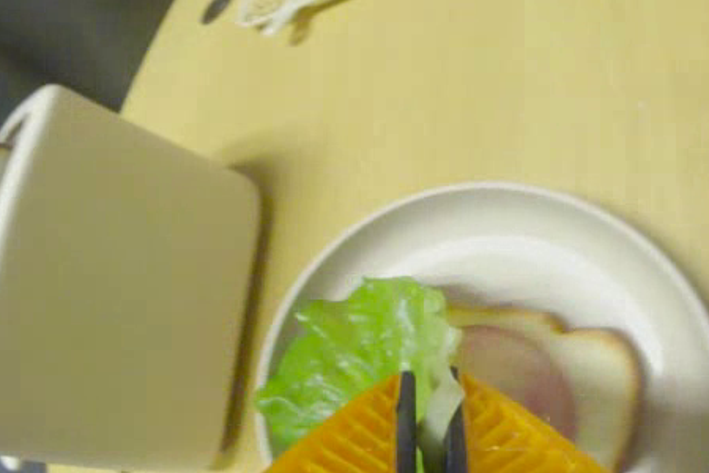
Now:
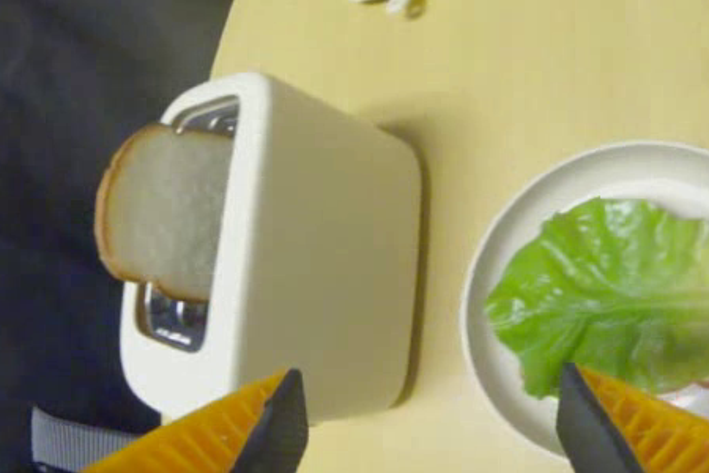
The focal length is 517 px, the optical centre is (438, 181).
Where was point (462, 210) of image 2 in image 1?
[294, 257]
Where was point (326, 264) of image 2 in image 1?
[99, 303]
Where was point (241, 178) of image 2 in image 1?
[6, 195]
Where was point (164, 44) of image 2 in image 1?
[93, 71]
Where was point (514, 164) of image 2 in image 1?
[355, 207]
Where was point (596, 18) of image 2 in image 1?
[476, 33]
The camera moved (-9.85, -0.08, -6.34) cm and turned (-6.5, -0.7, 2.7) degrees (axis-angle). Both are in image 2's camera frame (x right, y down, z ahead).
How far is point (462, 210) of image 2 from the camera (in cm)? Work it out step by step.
Same point in image 1: (294, 257)
Lens distortion: too large to triangulate
Depth by eye ≈ 37.3 cm
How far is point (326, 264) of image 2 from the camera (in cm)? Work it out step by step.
Same point in image 1: (99, 303)
Lens distortion: too large to triangulate
Depth by eye ≈ 28.0 cm
